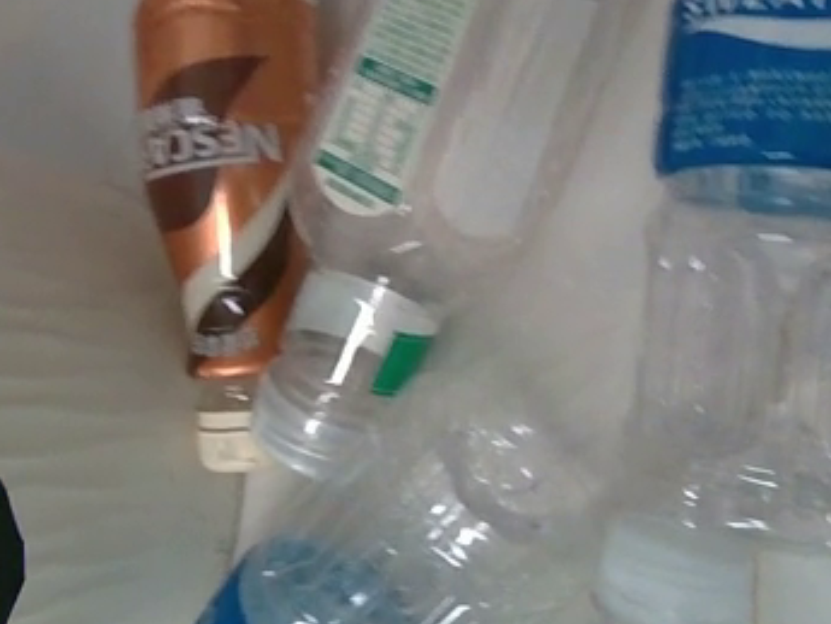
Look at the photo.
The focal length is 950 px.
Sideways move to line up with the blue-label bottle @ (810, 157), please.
right: 6.3 centimeters
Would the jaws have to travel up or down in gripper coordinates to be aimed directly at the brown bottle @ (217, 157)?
down
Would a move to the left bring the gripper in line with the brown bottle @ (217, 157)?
yes
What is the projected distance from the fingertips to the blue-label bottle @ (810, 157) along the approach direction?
around 9.4 centimeters
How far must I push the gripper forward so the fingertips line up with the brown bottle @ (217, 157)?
around 18.0 centimeters
